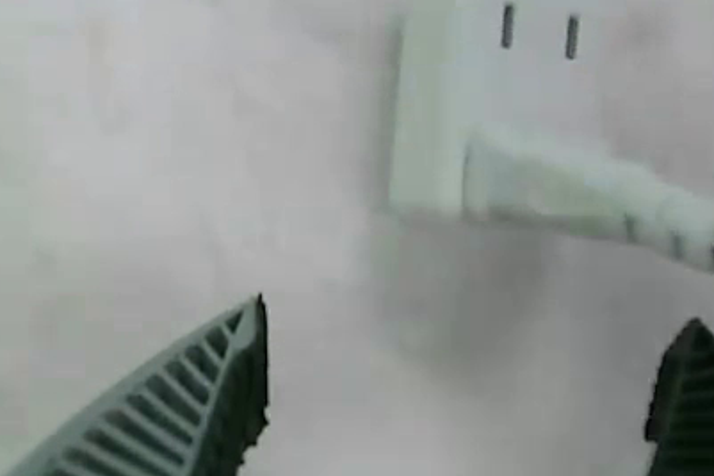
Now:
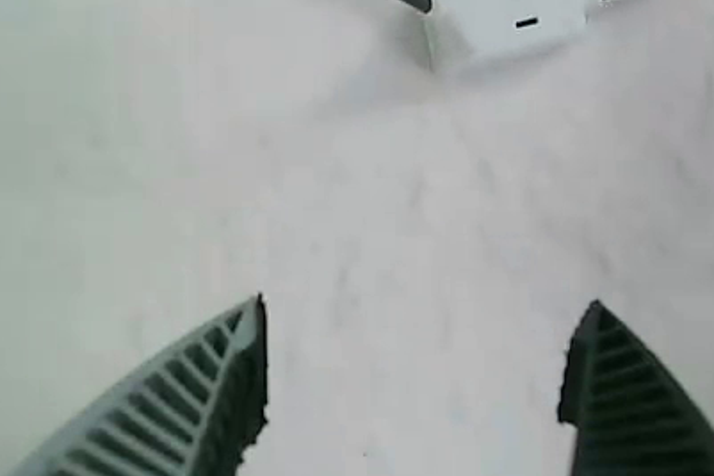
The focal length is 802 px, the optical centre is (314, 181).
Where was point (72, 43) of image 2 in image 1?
out of view
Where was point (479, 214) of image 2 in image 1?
[228, 55]
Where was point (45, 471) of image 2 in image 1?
on the gripper
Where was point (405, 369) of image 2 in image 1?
hidden
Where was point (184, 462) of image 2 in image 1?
on the gripper
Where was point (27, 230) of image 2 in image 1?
out of view
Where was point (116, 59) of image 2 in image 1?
out of view
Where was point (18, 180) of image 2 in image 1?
out of view
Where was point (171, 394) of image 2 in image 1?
on the gripper
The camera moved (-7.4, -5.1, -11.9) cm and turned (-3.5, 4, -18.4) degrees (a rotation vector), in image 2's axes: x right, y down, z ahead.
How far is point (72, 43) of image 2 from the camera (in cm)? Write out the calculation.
In image 1: out of view, so can't triangulate
Estimated depth ≈ 28.9 cm
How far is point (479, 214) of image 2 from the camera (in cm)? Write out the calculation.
In image 1: (228, 55)
Lens distortion: small
Corrected for the turn = (228, 55) rotated by (3.5, -4, 18.4) degrees = (224, -26)
Shift in x = 224 − 479 = -255 px
Pixels from centre = 224 − 314 = -90 px
Depth = (focal length × move right − pixels from centre × move ahead) ÷ shift = (802 × (-7.4) − (-90) × (-11.9)) ÷ (-255) = (-5934.8 − 1071) ÷ (-255) = -7005.8 ÷ (-255) = 27.5 cm
